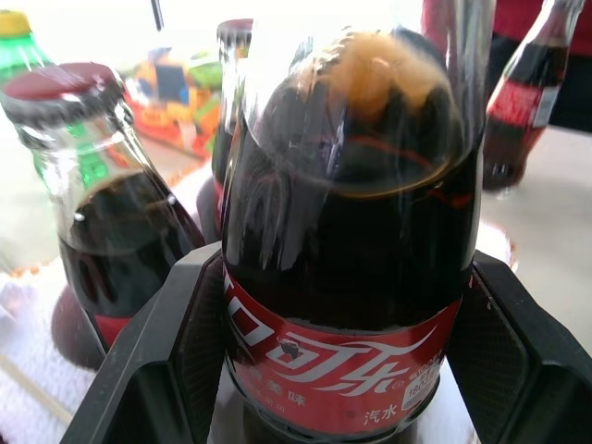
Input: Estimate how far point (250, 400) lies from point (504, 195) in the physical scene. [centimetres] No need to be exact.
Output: Just about 39 centimetres.
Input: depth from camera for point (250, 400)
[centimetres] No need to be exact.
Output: Its depth is about 8 centimetres.
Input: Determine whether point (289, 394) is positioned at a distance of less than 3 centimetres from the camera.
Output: Nope.
